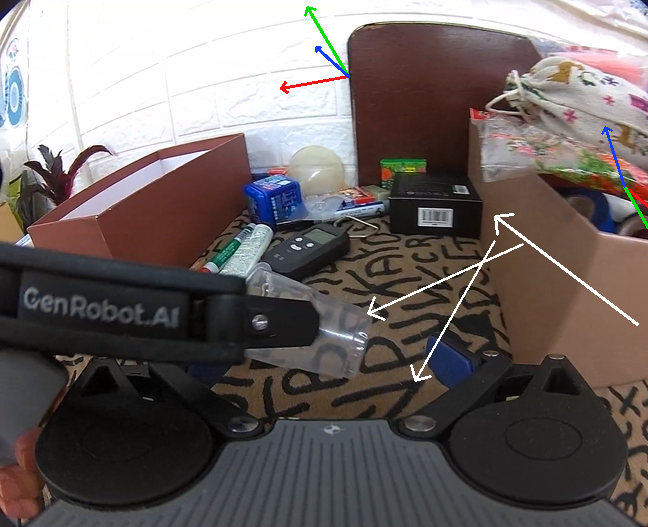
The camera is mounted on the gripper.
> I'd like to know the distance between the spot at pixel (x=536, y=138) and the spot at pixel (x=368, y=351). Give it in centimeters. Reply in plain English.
Somewhere around 16.8 centimeters.
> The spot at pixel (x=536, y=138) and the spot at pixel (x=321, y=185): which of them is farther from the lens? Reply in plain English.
The spot at pixel (x=321, y=185) is more distant.
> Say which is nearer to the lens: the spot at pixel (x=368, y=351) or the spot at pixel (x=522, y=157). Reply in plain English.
The spot at pixel (x=522, y=157), it seems.
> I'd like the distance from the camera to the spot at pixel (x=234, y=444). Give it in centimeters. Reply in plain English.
Looks like 4.9 centimeters.
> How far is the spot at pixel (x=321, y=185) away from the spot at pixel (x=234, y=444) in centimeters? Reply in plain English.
About 40.1 centimeters.
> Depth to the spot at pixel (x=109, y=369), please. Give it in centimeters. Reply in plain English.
6.6 centimeters from the camera.
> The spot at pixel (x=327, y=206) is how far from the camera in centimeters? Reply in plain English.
Close to 35.0 centimeters.
